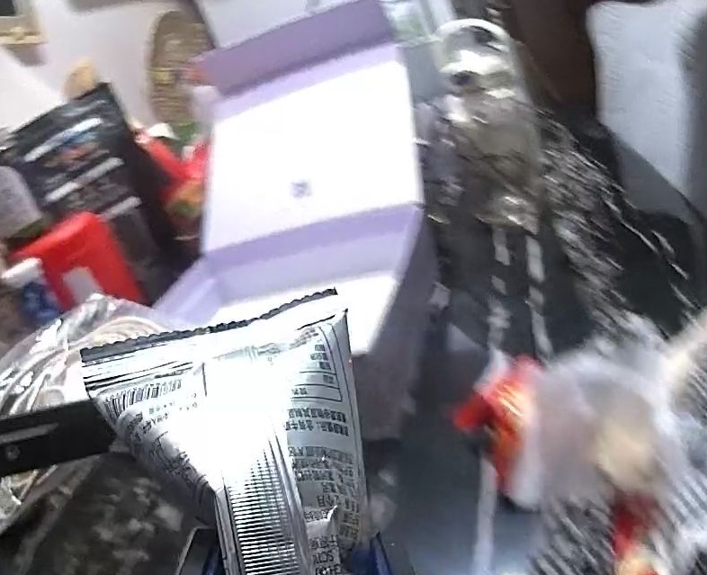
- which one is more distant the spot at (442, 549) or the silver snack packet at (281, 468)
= spot at (442, 549)
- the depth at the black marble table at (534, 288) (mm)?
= 398
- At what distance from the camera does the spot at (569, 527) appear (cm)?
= 20.6
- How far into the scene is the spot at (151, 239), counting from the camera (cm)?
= 57.2
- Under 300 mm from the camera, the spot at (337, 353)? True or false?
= true
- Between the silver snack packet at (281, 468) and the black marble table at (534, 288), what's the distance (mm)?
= 339
